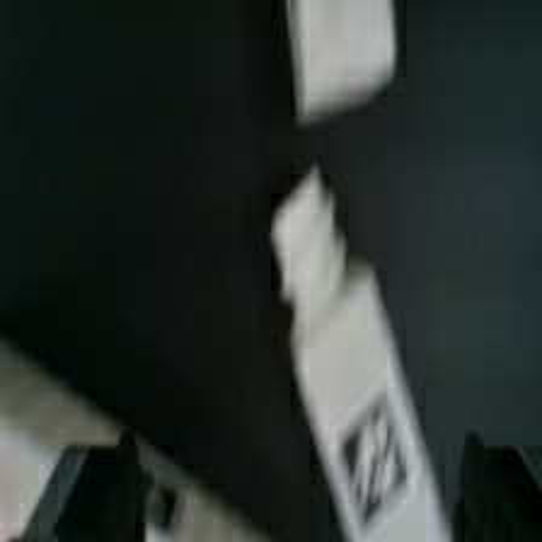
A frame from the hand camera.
(1) Roughly how far is point (214, 238) from point (262, 85) in the actual scene? Give it in cm.
Solution: 4.1
(2) What is the distance between the camera and the tagged leg at (352, 364)? Give it in cm.
Solution: 15.5
(3) Give the depth of point (214, 238) relative to the camera. Give it in cm.
Solution: 16.2
